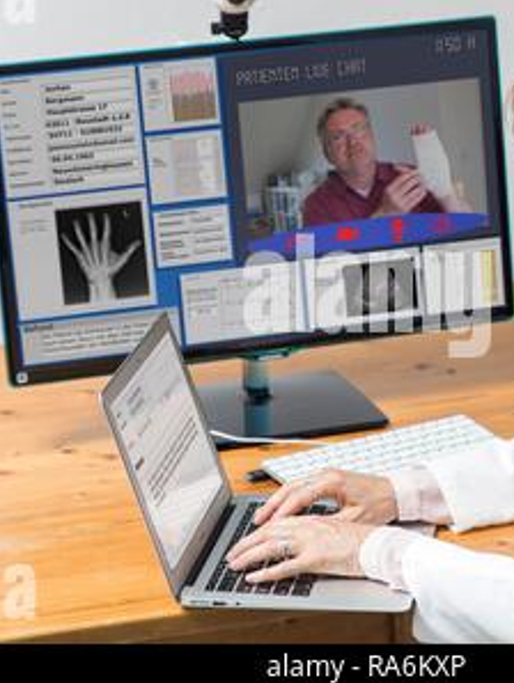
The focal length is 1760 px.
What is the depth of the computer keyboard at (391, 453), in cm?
210.5
